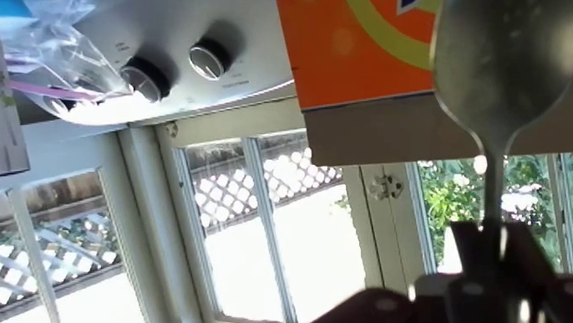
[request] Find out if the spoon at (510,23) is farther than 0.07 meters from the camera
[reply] Yes.
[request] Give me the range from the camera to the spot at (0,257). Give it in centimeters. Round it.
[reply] 220
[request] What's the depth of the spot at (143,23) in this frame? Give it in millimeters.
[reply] 831
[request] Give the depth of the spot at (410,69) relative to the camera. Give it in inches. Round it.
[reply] 12
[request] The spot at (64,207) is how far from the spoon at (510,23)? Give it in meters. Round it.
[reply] 2.19
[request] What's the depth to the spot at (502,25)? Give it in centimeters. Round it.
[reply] 14
